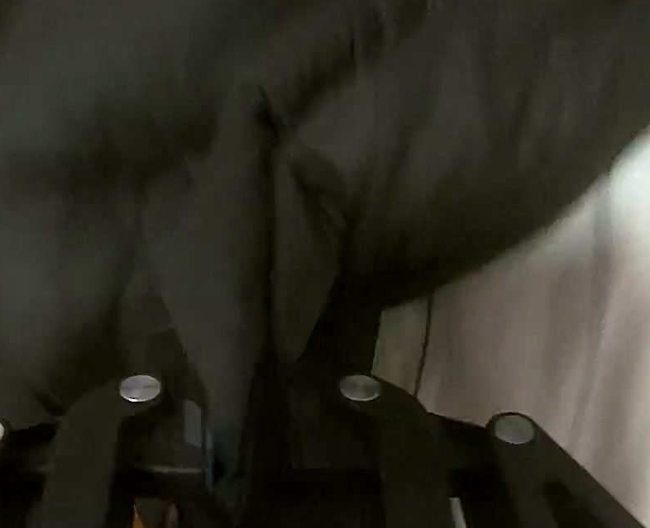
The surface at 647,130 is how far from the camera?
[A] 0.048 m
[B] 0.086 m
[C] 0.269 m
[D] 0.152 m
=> [D]
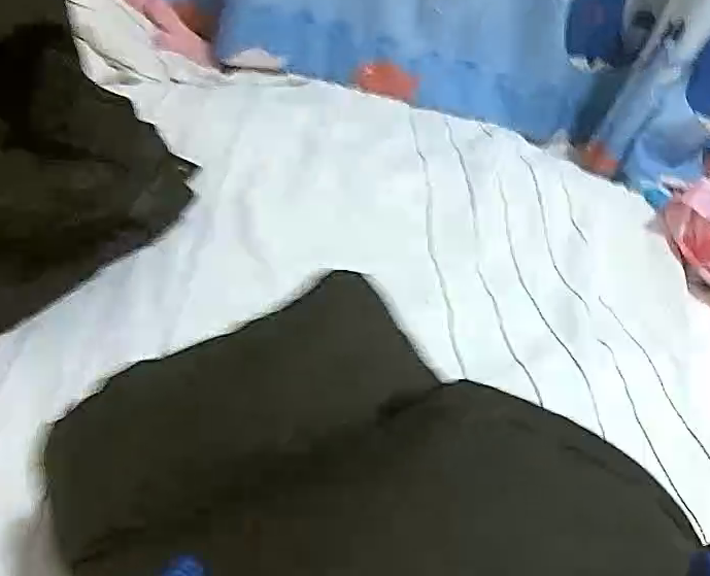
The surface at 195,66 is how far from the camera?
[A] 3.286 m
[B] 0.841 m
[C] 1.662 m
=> [B]
